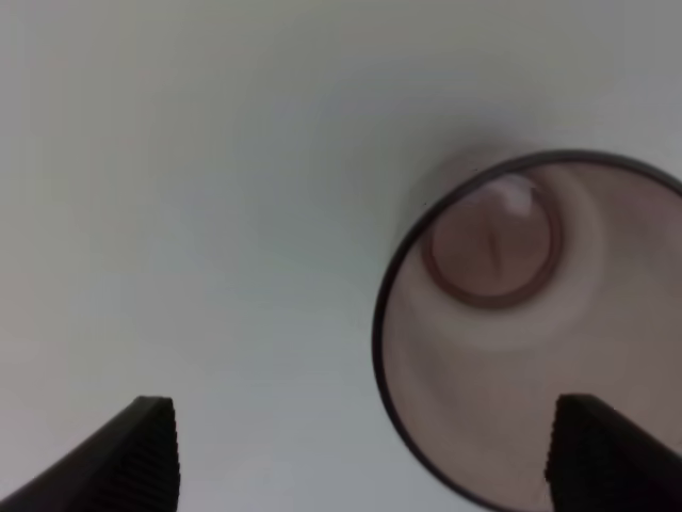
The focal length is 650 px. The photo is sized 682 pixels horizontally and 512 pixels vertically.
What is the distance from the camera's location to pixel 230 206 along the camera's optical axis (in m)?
0.208

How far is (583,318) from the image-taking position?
203 millimetres

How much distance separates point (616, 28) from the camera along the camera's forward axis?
0.621 feet

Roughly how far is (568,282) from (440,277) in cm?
3.9

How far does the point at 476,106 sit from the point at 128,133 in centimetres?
10.9

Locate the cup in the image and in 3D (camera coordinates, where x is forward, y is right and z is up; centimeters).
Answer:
(501,321), at (20.7, 5.1, -2.1)

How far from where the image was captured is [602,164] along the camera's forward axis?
7.68 inches

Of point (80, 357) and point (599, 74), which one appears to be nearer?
point (599, 74)

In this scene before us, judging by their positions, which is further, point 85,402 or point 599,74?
point 85,402

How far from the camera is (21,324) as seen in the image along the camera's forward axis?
0.224m

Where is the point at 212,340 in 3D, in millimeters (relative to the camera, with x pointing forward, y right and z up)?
(218, -43, -29)

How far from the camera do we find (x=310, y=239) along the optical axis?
0.681ft

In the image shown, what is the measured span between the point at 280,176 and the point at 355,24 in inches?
2.00

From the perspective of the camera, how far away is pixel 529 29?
19.2cm

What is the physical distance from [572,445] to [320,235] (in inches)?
4.55

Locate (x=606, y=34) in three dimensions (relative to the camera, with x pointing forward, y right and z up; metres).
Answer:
(0.190, 0.077, 0.064)

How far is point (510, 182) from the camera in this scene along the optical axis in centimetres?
19.9
